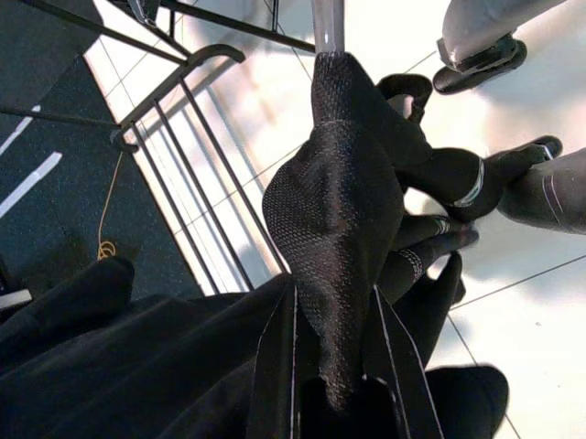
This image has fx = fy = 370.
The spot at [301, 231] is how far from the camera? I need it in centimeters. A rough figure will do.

Approximately 8 centimeters.

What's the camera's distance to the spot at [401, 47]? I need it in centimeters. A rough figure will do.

Approximately 86 centimeters.

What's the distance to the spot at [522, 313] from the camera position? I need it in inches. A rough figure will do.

Approximately 32 inches.

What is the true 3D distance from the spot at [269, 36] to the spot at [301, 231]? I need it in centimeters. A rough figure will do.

Approximately 86 centimeters.

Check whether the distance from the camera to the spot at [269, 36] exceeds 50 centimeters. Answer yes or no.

Yes.

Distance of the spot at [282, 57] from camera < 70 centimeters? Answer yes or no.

No.

